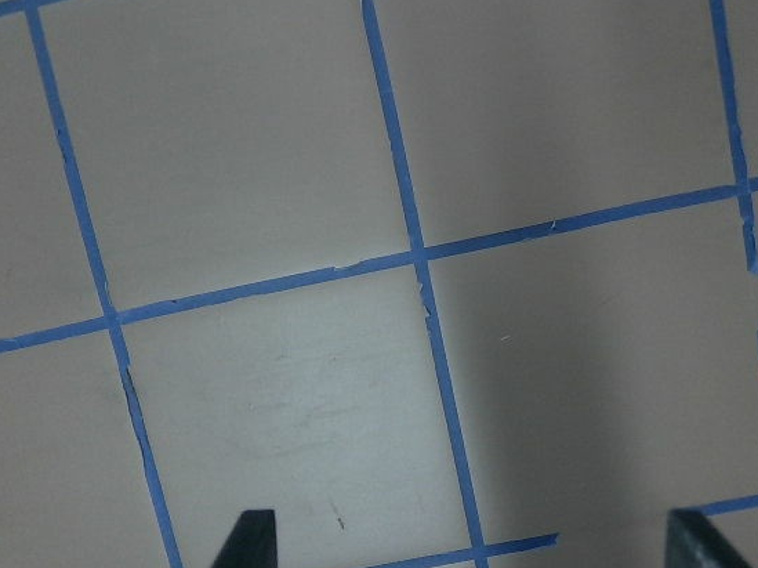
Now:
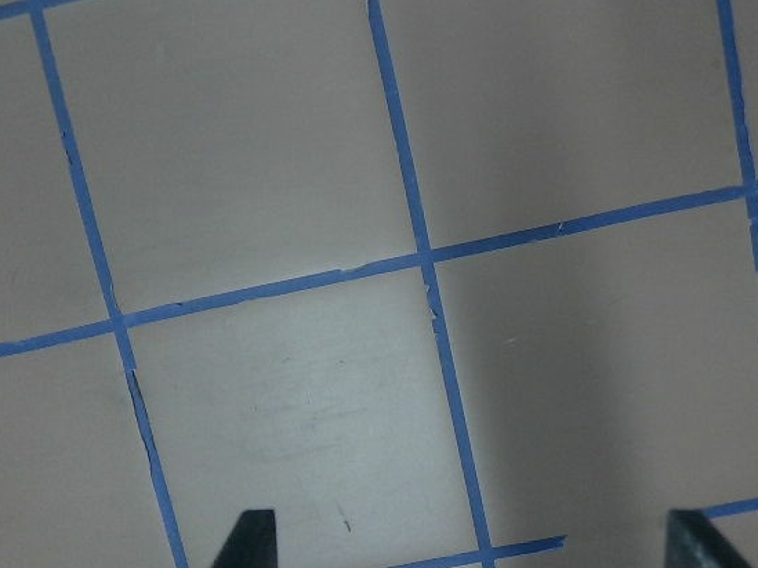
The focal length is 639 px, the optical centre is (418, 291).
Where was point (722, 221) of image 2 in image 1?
[715, 220]
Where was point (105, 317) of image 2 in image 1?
[99, 314]
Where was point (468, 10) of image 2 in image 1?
[462, 9]
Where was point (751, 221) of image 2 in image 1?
[744, 220]
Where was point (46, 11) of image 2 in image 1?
[41, 9]
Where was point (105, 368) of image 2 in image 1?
[99, 365]
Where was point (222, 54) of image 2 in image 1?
[217, 52]
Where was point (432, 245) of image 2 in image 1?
[426, 243]
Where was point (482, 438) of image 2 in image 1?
[475, 436]
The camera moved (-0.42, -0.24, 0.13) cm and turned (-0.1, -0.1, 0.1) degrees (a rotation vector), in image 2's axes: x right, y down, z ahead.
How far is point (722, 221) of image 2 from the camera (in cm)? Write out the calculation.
Match in image 1: (715, 220)
Lens distortion: small
Without the rotation = (715, 220) rotated by (0.1, 0.1, -0.1) degrees = (716, 218)
Shift in x = 716 - 722 = -6 px, too small to triangulate
Depth by eye ~ 47.0 cm
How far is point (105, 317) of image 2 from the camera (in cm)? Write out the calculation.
Match in image 1: (99, 314)
Lens distortion: small
Without the rotation = (99, 314) rotated by (0.1, 0.1, -0.1) degrees = (100, 313)
Shift in x = 100 - 105 = -5 px, too small to triangulate
Depth by eye ~ 49.3 cm
